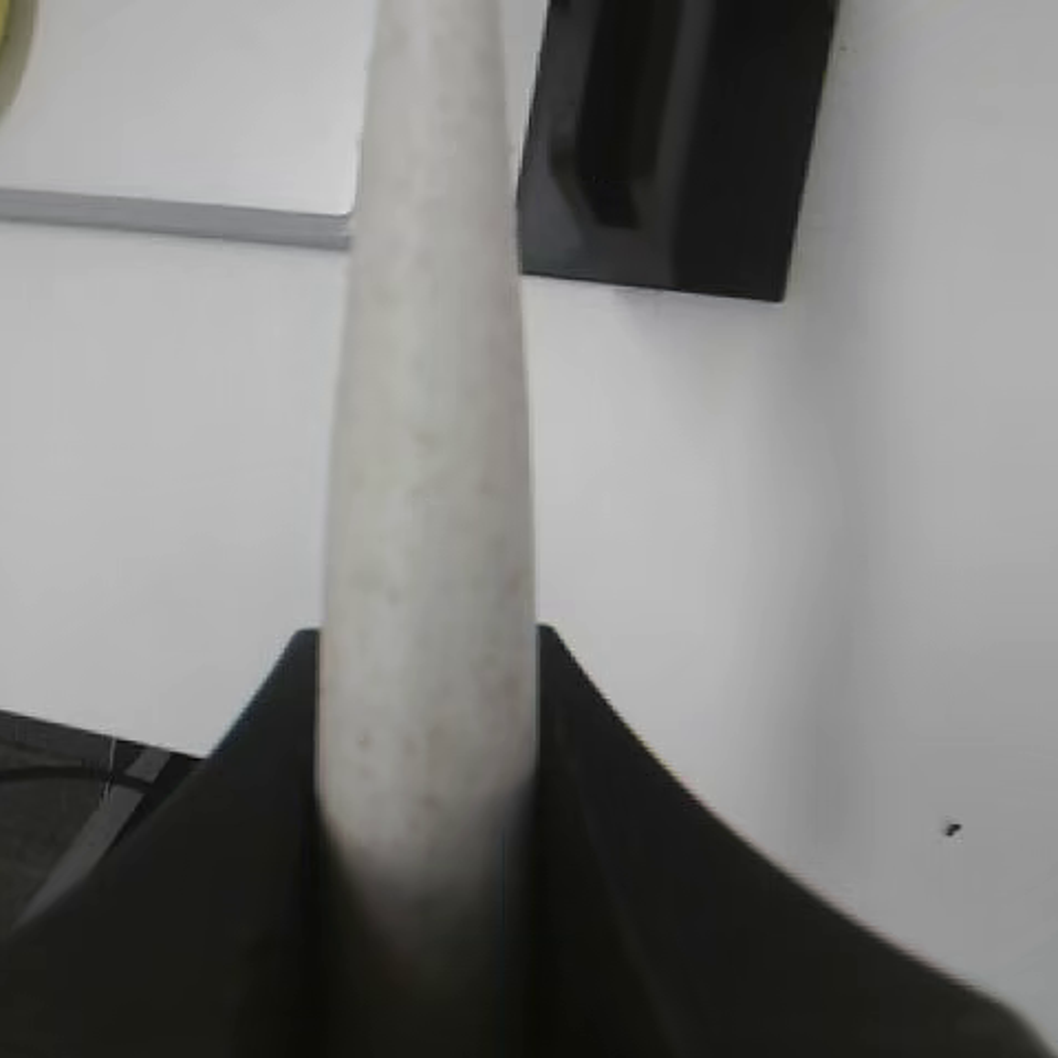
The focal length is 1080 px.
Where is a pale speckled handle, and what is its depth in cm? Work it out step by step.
Pixel: (426, 721)
Edge pixels: (329, 527), (530, 527)
Size in pixels = 530 − 329 = 201 px
Real size ≈ 1.7 cm
Depth = focal length × real size / size in pixels = 1080 × 1.7 / 201 = 9.1 cm
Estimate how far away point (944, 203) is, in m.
0.287
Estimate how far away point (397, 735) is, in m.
0.085
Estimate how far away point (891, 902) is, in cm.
29.3
